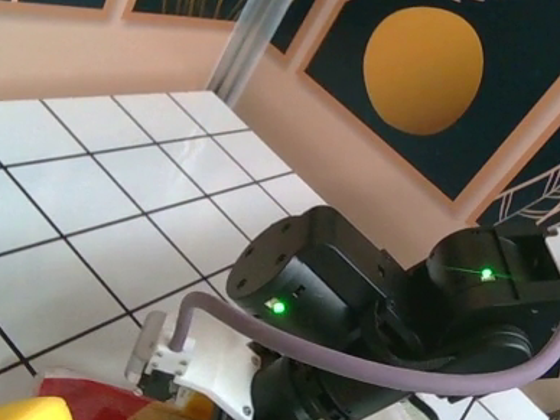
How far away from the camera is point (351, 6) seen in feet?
2.713

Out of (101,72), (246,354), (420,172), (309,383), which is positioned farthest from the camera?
(420,172)

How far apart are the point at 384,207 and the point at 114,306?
1.527ft

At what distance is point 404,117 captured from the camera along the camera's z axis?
2.687 feet

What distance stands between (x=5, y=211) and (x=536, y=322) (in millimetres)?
474

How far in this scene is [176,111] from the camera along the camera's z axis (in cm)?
83.1

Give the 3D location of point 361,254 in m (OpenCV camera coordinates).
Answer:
(0.042, 0.023, 0.289)

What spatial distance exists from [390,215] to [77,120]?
450 mm

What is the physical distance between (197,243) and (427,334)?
0.395 metres

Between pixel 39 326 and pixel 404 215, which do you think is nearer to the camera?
pixel 39 326

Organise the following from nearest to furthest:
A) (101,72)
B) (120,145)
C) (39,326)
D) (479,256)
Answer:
(479,256) → (39,326) → (120,145) → (101,72)

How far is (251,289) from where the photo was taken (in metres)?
0.284

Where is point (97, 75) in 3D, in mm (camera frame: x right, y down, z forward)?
(-231, -171, 762)

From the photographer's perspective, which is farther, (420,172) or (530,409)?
(420,172)

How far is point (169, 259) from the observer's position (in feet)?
1.985

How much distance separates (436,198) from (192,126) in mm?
364

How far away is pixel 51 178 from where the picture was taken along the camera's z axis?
60.9cm

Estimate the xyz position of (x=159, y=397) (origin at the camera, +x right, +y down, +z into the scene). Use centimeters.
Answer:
(-6.7, 10.6, 32.8)

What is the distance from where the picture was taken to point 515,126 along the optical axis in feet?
2.403

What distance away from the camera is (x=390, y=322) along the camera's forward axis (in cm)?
28.0

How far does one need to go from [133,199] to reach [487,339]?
1.536ft

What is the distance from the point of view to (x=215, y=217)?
0.694 m
